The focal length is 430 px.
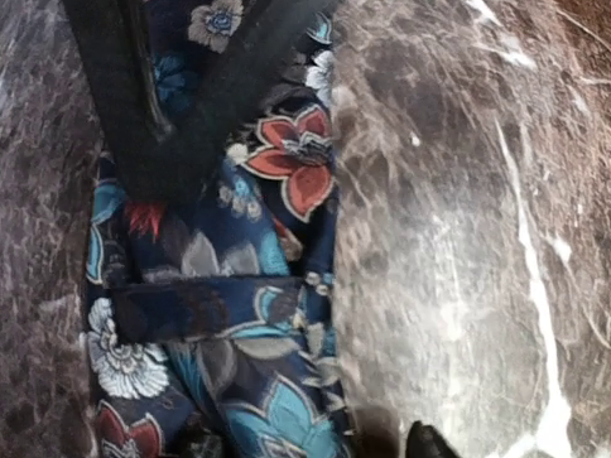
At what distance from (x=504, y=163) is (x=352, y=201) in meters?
0.055

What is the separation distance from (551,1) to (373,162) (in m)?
0.137

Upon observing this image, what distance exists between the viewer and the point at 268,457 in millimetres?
86

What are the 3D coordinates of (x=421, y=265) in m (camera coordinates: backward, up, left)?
(-0.118, -0.010, -0.032)

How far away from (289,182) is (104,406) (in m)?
0.075

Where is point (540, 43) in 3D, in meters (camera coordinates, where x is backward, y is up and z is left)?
(-0.153, 0.078, -0.100)

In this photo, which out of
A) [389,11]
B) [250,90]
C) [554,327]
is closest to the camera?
[250,90]

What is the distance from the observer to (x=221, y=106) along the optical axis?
7.5 cm

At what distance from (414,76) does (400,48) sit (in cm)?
1.3

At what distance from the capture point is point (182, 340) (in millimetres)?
93

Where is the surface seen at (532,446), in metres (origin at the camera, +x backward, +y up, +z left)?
(-0.105, -0.064, -0.067)

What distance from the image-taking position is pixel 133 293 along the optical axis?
0.097m

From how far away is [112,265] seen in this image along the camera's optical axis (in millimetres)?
102

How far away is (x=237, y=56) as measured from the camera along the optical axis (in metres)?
0.070

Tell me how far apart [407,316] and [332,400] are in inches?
1.23

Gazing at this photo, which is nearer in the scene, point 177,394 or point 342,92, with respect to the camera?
point 177,394

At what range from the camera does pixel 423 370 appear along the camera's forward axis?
10.9 centimetres

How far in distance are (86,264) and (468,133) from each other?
4.88 inches

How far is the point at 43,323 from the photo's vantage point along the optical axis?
10.3cm

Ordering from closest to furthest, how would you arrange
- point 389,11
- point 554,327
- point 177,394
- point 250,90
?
point 250,90, point 177,394, point 554,327, point 389,11

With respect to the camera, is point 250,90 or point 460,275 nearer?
point 250,90

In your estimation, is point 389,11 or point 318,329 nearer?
point 318,329

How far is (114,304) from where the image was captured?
3.91 inches
